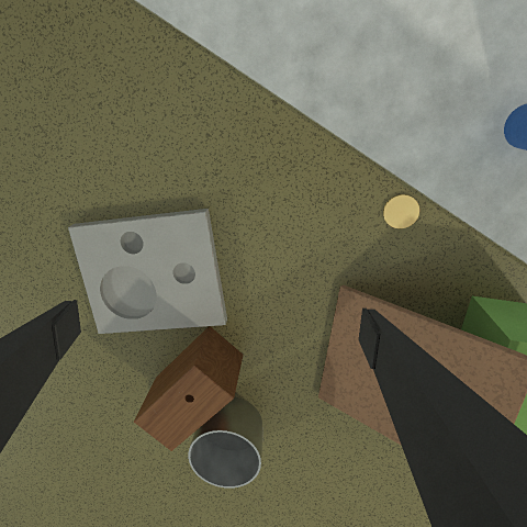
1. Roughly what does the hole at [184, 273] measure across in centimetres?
Approximately 1.5 centimetres
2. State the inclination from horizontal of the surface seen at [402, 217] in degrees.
Approximately 0°
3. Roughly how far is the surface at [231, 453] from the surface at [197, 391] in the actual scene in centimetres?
Approximately 9.7 centimetres
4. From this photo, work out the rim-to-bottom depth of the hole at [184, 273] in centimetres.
Approximately 0.4 centimetres
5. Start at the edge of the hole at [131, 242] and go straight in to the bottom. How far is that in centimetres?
Approximately 0.6 centimetres
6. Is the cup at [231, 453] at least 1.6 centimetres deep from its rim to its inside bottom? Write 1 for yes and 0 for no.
1
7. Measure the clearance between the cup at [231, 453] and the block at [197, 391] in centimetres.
Approximately 0.9 centimetres
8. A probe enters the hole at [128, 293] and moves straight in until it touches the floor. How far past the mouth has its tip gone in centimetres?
Approximately 0.4 centimetres
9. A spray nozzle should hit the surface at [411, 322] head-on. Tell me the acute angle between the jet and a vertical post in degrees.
Approximately 34°
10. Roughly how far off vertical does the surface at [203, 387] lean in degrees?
Approximately 90°
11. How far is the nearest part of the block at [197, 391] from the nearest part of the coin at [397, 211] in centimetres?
Approximately 13.3 centimetres
